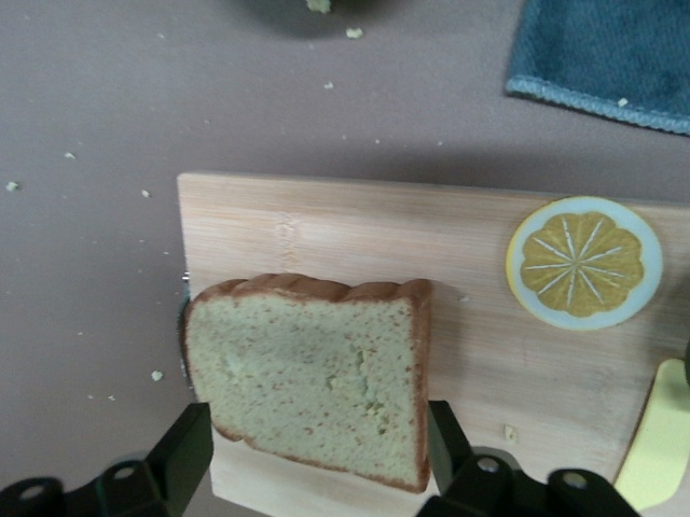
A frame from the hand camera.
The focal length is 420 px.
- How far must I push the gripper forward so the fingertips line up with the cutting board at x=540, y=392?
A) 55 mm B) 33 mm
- B
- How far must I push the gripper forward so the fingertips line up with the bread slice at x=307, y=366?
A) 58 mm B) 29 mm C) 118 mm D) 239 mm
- A
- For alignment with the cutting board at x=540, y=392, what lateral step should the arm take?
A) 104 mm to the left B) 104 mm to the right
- B
